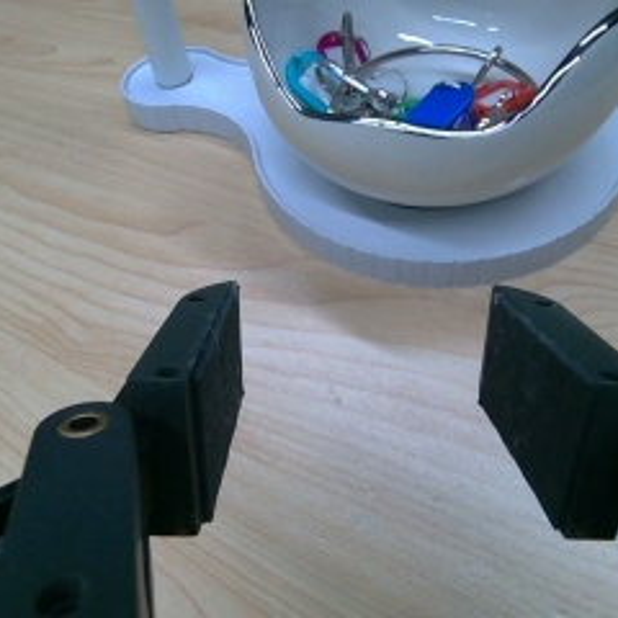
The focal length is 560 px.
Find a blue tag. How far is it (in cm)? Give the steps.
Pixel: (441, 112)
Edges: (418, 105), (472, 105)
Span in pixels = 472 - 418 = 54 px
Real span ≈ 2.0 cm
Depth = focal length × real span / span in pixels = 560 × 2.0 / 54 = 20.7 cm
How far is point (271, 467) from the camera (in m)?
0.184
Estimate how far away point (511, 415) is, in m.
0.092
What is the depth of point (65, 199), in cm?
27.2
